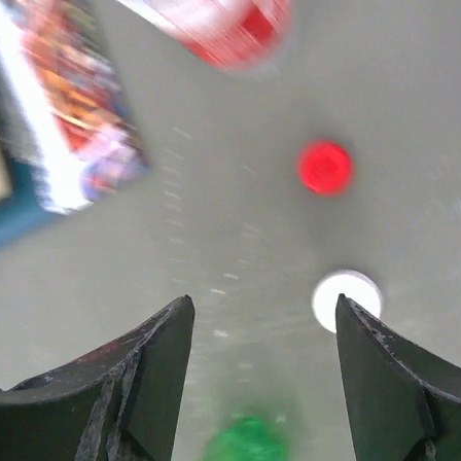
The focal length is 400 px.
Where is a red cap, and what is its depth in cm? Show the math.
Position in the image: (324, 167)
Edge pixels: (297, 168), (353, 168)
Apparent size = 353 - 297 = 56 px
Physical size: about 3.4 cm
Distance from the camera = focal length * physical size / apparent size = 400 * 3.4 / 56 = 24.3 cm
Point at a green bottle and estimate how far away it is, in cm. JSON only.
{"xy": [239, 458], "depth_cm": 24.8}
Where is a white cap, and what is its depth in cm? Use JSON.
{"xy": [338, 285], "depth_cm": 25.7}
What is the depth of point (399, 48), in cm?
23.5
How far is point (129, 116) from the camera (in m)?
0.29
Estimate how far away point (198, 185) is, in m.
0.29
